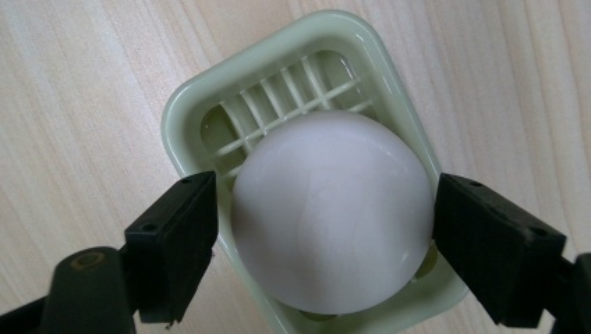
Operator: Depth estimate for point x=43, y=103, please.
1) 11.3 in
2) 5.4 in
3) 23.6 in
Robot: 2
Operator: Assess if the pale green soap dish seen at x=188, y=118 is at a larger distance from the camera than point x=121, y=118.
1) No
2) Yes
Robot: 1
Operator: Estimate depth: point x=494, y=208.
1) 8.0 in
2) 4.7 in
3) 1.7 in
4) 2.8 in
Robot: 4
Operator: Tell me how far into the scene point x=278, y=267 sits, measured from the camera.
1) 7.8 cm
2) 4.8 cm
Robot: 1
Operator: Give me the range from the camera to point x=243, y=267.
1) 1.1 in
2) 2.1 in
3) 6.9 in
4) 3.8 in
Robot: 4
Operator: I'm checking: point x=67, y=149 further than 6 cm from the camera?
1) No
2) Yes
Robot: 2
